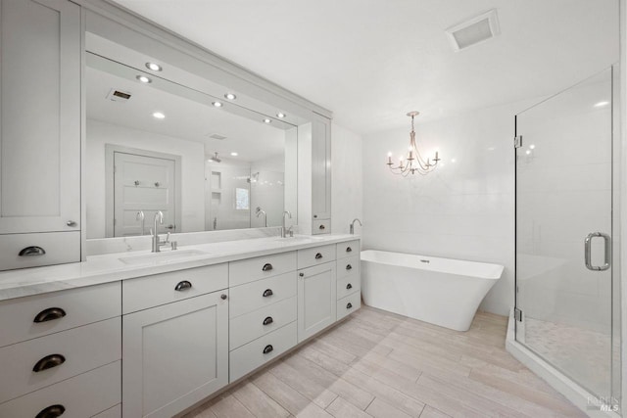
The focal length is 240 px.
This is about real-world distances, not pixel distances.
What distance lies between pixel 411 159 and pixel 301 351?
263 cm

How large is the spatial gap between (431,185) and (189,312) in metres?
3.20

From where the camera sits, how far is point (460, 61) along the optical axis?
2.02 m

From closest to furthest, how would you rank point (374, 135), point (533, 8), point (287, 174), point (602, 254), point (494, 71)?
point (533, 8), point (602, 254), point (494, 71), point (287, 174), point (374, 135)

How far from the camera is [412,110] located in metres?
3.01

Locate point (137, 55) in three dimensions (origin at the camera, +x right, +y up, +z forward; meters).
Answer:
(-1.14, 1.00, 1.58)

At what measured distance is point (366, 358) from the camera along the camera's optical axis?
2051 mm

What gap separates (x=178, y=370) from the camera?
1.38 metres

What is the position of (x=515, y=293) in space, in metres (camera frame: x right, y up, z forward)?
(1.92, -0.80, 2.32)

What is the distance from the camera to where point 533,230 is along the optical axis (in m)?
2.20

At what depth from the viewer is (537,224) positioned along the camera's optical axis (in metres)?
2.17

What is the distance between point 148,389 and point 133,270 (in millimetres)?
632

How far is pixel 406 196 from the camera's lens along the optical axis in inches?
141

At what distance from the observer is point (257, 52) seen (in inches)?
74.9

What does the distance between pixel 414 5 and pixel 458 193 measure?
238 centimetres

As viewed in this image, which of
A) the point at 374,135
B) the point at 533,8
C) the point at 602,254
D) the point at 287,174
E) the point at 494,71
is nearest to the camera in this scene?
the point at 533,8

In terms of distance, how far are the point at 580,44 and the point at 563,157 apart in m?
0.81

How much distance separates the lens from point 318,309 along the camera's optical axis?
2322 mm

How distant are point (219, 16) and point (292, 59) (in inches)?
24.0

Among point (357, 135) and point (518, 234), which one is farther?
point (357, 135)

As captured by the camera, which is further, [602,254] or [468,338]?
[468,338]

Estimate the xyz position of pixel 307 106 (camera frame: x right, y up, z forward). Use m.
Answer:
(-0.07, 1.17, 2.78)

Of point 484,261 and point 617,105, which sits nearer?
point 617,105
